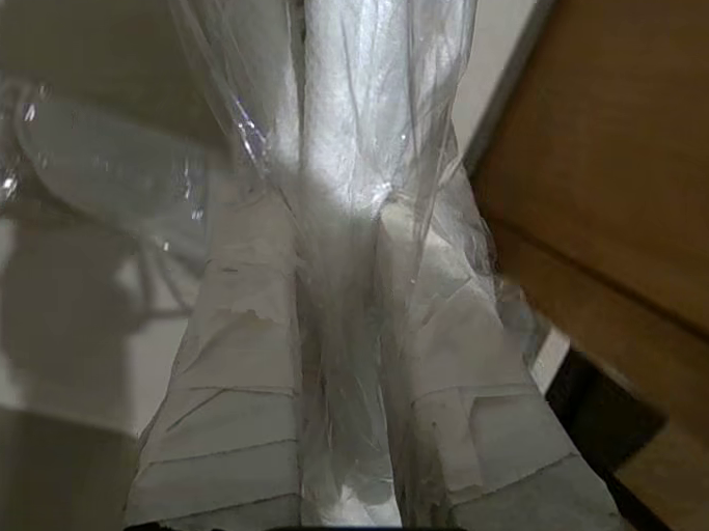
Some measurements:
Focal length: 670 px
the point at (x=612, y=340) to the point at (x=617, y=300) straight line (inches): 0.4
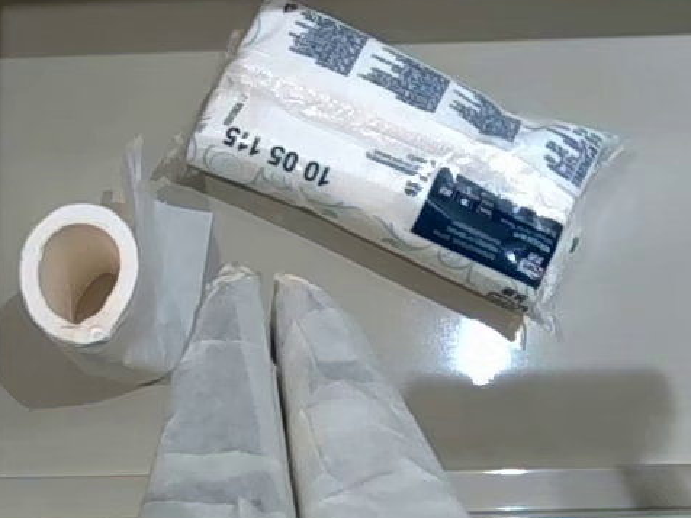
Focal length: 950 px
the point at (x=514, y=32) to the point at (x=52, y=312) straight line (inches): 12.5
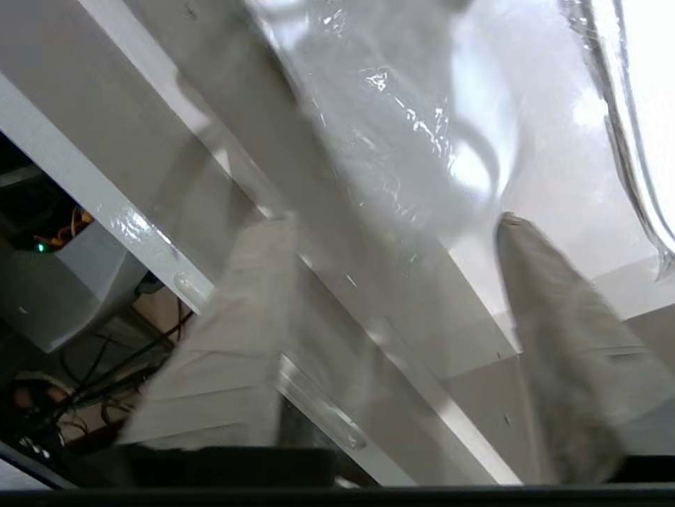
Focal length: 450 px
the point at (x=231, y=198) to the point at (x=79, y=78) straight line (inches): 2.6
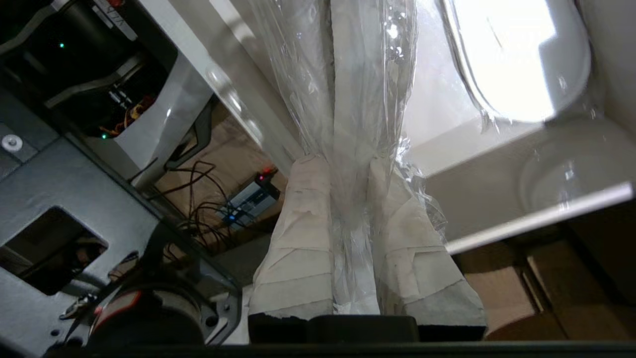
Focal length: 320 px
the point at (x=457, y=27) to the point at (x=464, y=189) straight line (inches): 8.6
